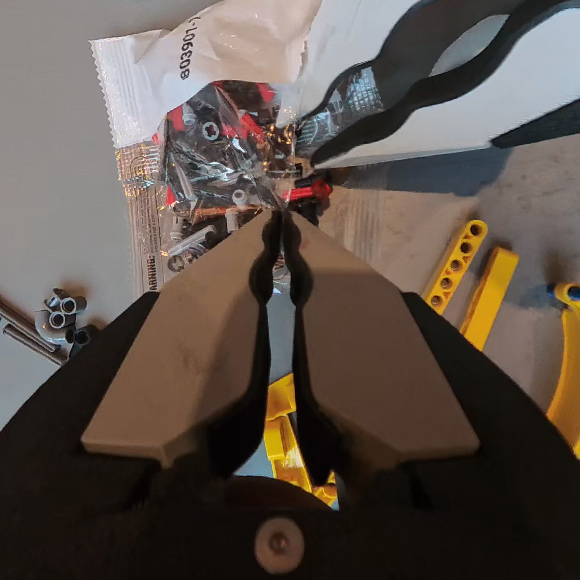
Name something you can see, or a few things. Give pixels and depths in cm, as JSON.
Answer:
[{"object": "yellow holed beam", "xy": [457, 264], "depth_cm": 17.2}, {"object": "parts bag", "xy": [217, 145], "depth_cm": 15.3}]

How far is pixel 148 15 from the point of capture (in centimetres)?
17.6

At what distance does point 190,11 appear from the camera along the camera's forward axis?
6.85 inches

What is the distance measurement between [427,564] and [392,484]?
11mm

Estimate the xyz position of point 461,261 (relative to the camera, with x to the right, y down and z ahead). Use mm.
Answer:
(68, -13, 167)

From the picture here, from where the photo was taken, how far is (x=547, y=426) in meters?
0.071

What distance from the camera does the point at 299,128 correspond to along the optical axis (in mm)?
147

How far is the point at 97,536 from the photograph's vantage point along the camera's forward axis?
0.053 meters

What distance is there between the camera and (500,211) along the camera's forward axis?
0.558ft

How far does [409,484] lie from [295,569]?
2.0 cm

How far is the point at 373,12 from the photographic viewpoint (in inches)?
4.16

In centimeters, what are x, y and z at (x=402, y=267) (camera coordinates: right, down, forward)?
(4.7, -1.1, 17.6)

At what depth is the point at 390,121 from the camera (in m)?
0.133
